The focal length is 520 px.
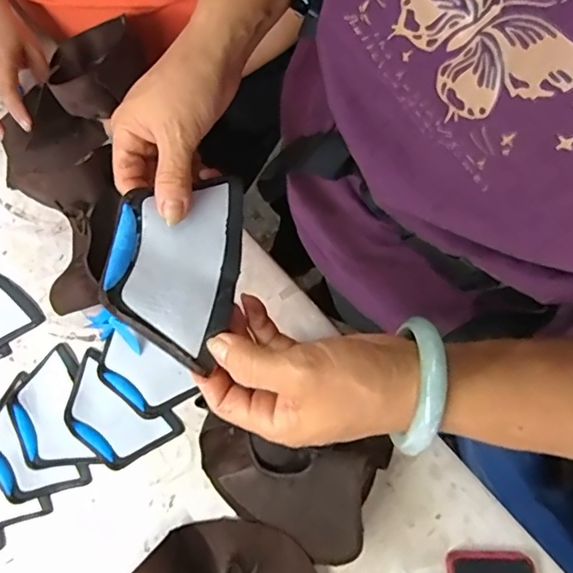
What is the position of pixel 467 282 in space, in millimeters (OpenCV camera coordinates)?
(113, -7, 359)

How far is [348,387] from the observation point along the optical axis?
10.80 inches

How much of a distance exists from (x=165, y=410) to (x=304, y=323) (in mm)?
167

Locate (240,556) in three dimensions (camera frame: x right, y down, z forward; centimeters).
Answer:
(-4.8, 24.3, 53.2)

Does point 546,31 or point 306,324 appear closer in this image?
point 546,31

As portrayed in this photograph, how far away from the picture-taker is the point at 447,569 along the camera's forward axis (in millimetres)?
558

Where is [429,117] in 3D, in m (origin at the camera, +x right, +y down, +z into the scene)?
(0.067, -0.082, 0.249)

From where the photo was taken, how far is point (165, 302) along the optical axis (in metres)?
0.304

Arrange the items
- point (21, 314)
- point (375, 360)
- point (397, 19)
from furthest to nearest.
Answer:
point (21, 314) → point (375, 360) → point (397, 19)

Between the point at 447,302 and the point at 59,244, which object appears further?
the point at 59,244

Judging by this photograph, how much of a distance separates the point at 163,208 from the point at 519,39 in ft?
0.671

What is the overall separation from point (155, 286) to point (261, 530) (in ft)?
1.079

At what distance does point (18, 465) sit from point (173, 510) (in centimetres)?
15.5

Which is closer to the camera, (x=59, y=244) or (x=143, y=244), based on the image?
(x=143, y=244)

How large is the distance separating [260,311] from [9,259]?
0.359 metres

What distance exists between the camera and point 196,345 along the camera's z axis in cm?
30.3

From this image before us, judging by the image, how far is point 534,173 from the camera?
0.214 metres

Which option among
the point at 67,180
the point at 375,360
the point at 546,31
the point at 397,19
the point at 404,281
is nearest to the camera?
the point at 546,31

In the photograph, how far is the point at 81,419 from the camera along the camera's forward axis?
1.708ft

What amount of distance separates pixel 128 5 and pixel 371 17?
0.383 m

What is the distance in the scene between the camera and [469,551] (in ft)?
1.850

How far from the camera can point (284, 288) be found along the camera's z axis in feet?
1.884

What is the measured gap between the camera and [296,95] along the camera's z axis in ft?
1.301
